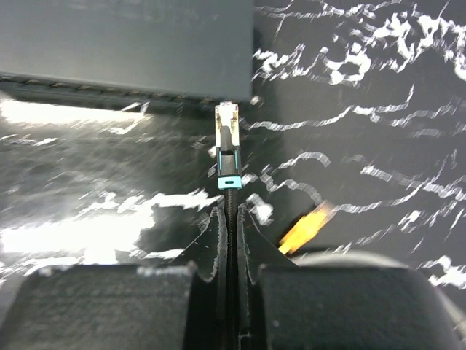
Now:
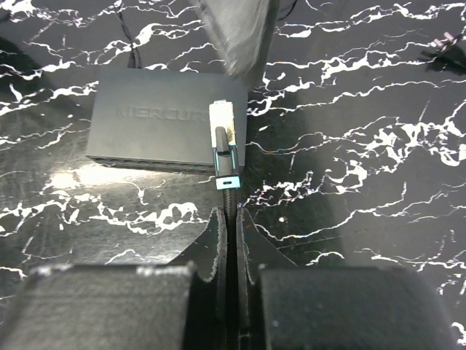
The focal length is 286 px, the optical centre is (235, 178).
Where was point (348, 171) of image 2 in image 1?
[348, 57]
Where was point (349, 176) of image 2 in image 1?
[348, 64]
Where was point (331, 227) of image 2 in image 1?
[319, 123]
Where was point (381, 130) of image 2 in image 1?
[394, 15]
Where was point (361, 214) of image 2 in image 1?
[356, 115]
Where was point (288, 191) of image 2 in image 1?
[269, 65]
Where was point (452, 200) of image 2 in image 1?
[459, 118]
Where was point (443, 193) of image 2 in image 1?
[453, 106]
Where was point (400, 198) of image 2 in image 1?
[404, 102]
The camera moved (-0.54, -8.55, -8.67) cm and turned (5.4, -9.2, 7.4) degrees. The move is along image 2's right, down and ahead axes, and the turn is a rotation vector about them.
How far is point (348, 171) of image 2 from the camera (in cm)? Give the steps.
Match in image 1: (348, 57)
Lens distortion: small
With the camera's turn undone = (348, 57) rotated by (-5.4, 9.2, -7.4) degrees = (383, 63)
Parallax in y = 63 - 171 = -108 px
Pixels from centre = 63 - 178 = -115 px
Depth = (focal length * move down - pixels from centre * move ahead) / parallax = (286 * (-8.55) - (-115) * (-8.67)) / (-108) = (-2445.3 - 997.05) / (-108) = -3442.35 / (-108) = 31.9 cm
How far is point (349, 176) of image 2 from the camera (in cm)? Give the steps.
Match in image 1: (348, 64)
Lens distortion: small
With the camera's turn undone = (348, 64) rotated by (-5.4, 9.2, -7.4) degrees = (385, 70)
Parallax in y = 70 - 176 = -106 px
Pixels from centre = 70 - 178 = -108 px
Depth = (focal length * move down - pixels from centre * move ahead) / parallax = (286 * (-8.55) - (-108) * (-8.67)) / (-106) = (-2445.3 - 936.36) / (-106) = -3381.66 / (-106) = 31.9 cm
